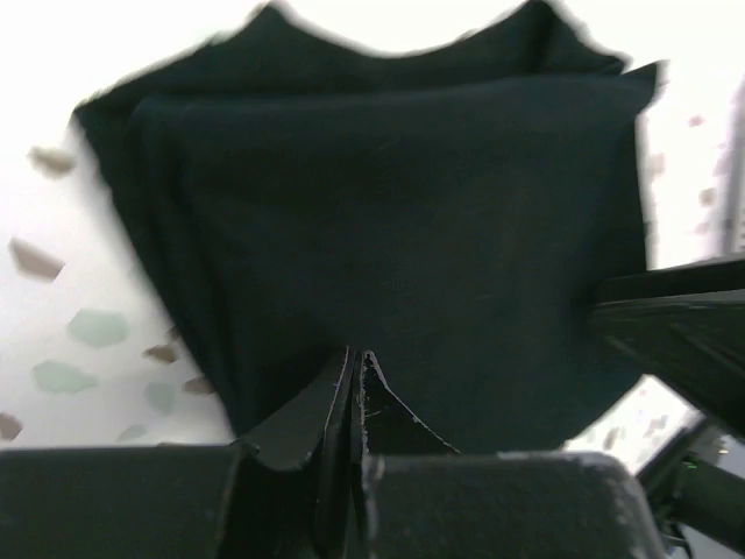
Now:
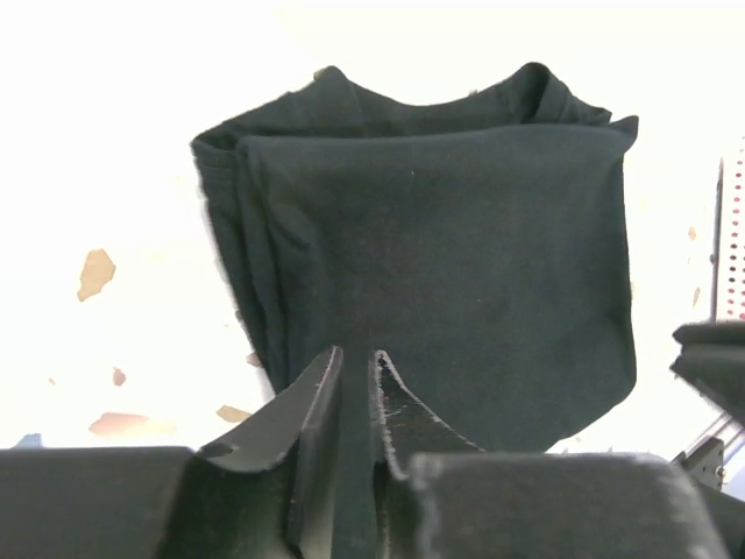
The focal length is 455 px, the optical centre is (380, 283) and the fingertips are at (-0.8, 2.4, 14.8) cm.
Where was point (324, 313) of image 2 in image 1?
[281, 326]
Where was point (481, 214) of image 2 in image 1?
[473, 193]
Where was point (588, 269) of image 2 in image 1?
[603, 250]
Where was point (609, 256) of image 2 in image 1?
[628, 234]
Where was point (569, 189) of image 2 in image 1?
[583, 157]
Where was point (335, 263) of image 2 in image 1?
[290, 263]
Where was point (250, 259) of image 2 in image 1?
[176, 265]
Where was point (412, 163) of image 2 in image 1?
[385, 130]
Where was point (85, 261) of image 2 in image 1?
out of view
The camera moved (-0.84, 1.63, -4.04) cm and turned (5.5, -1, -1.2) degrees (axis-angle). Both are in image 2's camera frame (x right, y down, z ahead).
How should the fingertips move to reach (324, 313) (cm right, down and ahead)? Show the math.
Match in image 1: (281, 326)
Lens distortion: small
Without the rotation = (281, 326) rotated by (-5.5, 1, 1.2) degrees = (287, 368)
Parallax in y = 368 - 313 = 55 px
Pixels from centre = 368 - 283 = 85 px
Depth = (focal length × move down - pixels from centre × move ahead) / parallax = (455 × 1.63 - 85 × (-4.04)) / 55 = (741.65 - (-343.4)) / 55 = 1085.05 / 55 = 19.7 cm
Right of the camera = (x - centre x) × depth / focal length = (324 - 380) × 19.7 / 455 = -2.4 cm
Down from the camera = (y - centre y) × depth / focal length = (313 - 283) × 19.7 / 455 = 1.3 cm
Offset = (right, down, depth) - fingertips = (-2.4, 1.3, 19.7) - (-0.8, 2.4, 14.8) = (-1.6, -1.1, 4.9) cm
Between the fingers? no
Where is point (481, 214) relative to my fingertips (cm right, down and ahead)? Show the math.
Match in image 1: (473, 193)
Lens distortion: small
Without the rotation = (473, 193) rotated by (-5.5, 1, 1.2) degrees = (481, 239)
Parallax in y = 239 - 214 = 25 px
Pixels from centre = 239 - 283 = -44 px
Depth = (focal length × move down - pixels from centre × move ahead) / parallax = (455 × 1.63 - (-44) × (-4.04)) / 25 = (741.65 - 177.76) / 25 = 563.89 / 25 = 22.6 cm
Right of the camera = (x - centre x) × depth / focal length = (481 - 380) × 22.6 / 455 = 5.0 cm
Down from the camera = (y - centre y) × depth / focal length = (214 - 283) × 22.6 / 455 = -3.4 cm
Offset = (right, down, depth) - fingertips = (5.0, -3.4, 22.6) - (-0.8, 2.4, 14.8) = (5.8, -5.8, 7.8) cm
Between the fingers? no
